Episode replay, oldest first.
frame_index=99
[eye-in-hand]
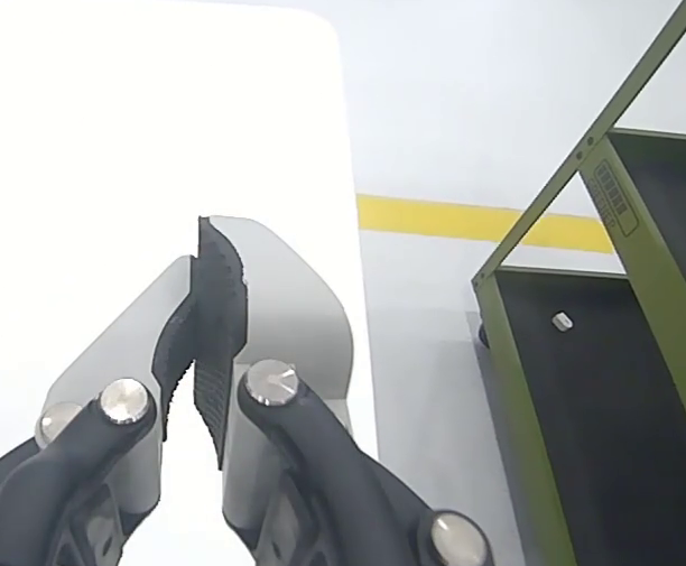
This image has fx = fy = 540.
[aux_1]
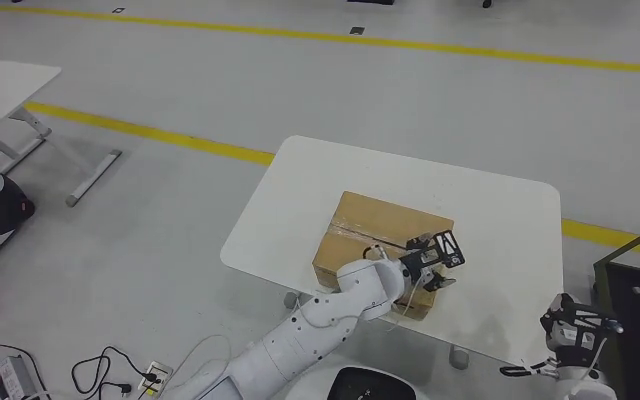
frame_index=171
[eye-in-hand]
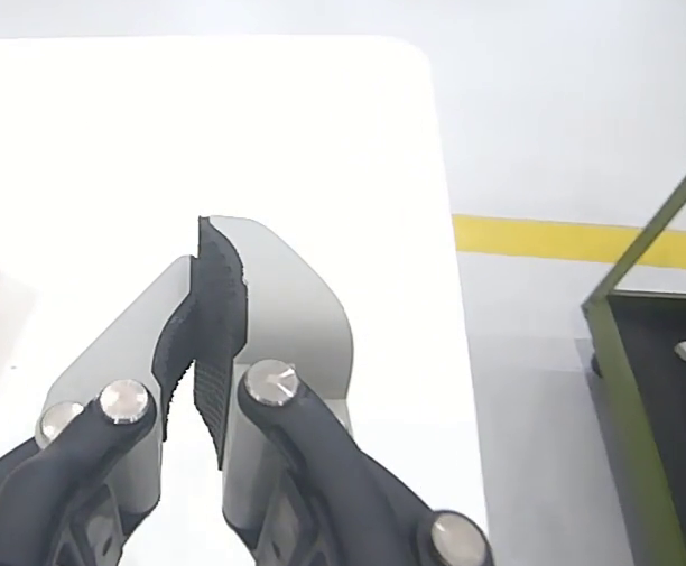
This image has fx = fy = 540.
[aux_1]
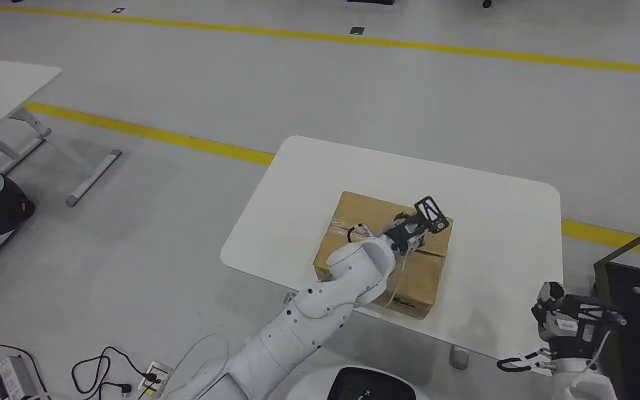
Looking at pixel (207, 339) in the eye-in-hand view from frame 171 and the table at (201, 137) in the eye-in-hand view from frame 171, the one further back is the table at (201, 137) in the eye-in-hand view from frame 171.
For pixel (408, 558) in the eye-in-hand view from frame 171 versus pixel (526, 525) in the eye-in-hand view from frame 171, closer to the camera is pixel (408, 558) in the eye-in-hand view from frame 171.
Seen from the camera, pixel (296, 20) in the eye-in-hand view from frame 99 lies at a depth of 533 mm.
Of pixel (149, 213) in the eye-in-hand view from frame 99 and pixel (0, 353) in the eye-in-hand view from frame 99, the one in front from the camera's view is pixel (0, 353) in the eye-in-hand view from frame 99.
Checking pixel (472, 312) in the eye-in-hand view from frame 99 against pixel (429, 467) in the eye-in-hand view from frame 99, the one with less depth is pixel (429, 467) in the eye-in-hand view from frame 99.
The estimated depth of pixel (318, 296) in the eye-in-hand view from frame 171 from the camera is 107 mm.
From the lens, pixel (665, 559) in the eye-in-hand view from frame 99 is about 827 mm away.
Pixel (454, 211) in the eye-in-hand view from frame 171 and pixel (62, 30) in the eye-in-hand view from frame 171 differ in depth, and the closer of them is pixel (454, 211) in the eye-in-hand view from frame 171.
